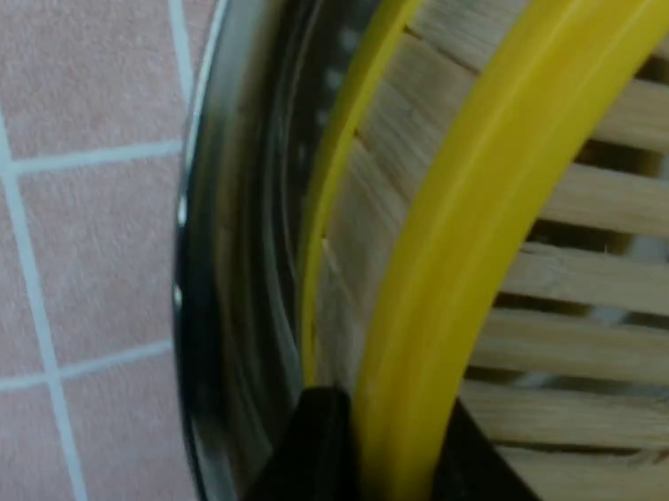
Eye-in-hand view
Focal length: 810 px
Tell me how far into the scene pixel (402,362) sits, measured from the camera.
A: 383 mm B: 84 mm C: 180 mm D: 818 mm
B
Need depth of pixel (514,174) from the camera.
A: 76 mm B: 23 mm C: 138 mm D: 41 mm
A
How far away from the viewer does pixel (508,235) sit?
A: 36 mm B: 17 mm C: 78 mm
C
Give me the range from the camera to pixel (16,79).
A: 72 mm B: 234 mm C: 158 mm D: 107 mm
C
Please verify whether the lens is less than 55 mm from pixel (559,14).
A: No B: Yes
A
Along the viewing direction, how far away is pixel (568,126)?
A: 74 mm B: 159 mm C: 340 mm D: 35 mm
A
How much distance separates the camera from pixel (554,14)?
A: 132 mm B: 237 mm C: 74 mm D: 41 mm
C
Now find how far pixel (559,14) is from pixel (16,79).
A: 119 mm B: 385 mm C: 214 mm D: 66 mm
A
